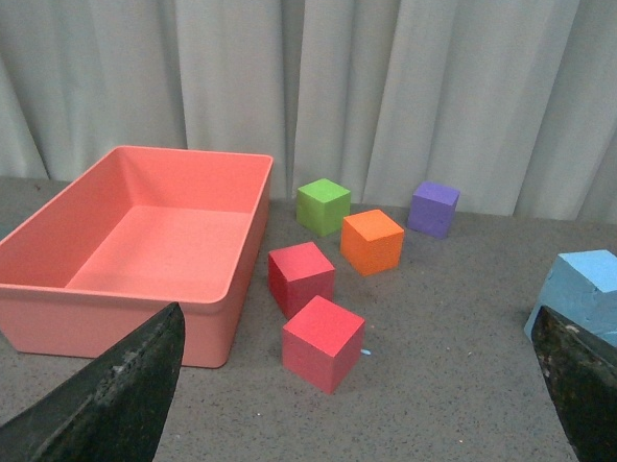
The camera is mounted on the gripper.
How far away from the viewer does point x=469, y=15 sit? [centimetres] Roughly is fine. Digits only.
58

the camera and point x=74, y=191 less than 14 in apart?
no

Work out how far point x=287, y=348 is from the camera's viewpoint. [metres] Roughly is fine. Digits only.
0.41

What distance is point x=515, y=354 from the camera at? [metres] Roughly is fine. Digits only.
0.46

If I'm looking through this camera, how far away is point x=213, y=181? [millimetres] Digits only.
664

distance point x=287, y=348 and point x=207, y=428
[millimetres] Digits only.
101

